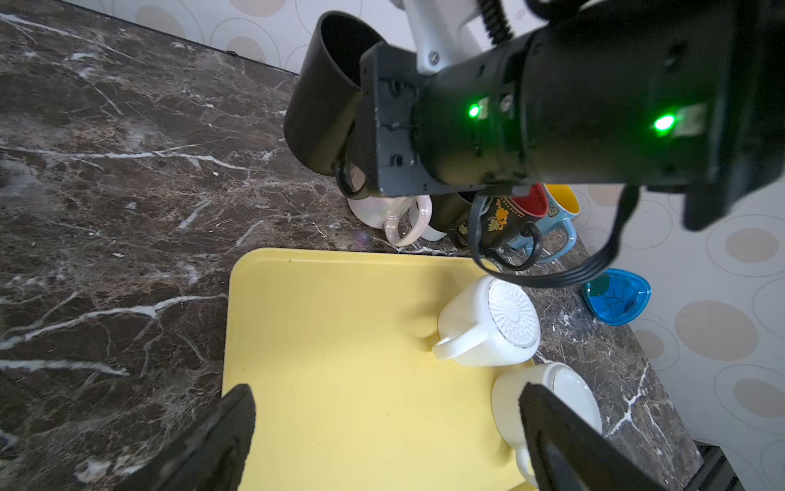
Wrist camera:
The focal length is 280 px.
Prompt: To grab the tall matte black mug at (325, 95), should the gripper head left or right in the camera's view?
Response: left

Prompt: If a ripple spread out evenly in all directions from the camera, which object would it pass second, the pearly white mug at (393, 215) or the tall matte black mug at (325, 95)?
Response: the pearly white mug

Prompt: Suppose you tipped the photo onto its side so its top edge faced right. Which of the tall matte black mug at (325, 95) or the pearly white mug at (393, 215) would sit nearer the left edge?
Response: the pearly white mug

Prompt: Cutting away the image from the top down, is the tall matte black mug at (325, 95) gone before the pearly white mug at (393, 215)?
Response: yes

